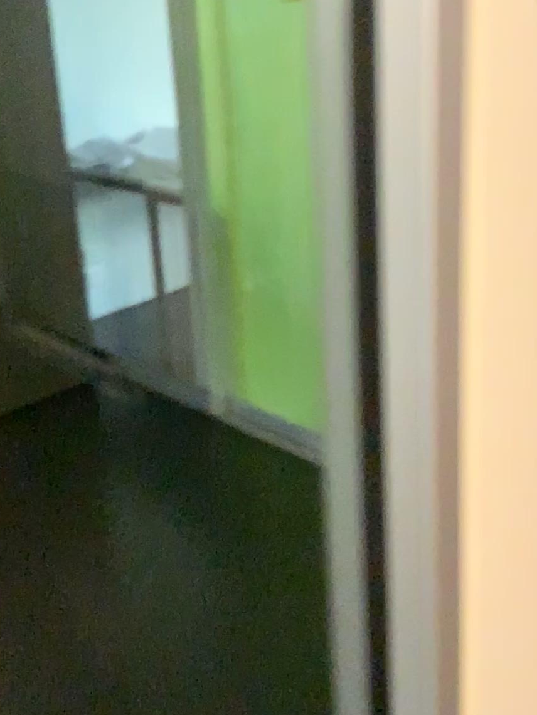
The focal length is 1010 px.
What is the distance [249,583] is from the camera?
2.62 meters

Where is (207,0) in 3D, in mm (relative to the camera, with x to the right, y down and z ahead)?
(-180, -1062, 2937)

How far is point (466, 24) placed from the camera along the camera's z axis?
545 millimetres

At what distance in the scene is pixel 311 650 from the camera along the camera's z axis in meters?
2.37

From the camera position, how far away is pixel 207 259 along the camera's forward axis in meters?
3.34

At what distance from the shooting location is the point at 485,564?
0.71m

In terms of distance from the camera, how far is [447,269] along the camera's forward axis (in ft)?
1.93

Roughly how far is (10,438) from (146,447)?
0.48 meters

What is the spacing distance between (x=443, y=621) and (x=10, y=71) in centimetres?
293

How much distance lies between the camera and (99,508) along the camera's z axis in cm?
298

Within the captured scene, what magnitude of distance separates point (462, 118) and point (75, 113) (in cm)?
381

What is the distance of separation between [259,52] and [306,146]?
14.0 inches

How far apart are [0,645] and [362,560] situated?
1931 millimetres

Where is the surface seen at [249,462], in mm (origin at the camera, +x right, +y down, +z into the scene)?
(-59, 324, 3197)

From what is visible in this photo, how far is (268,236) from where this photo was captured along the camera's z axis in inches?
120

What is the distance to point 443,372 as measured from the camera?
609mm

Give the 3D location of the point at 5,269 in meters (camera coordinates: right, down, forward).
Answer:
(-0.90, -0.30, 3.41)
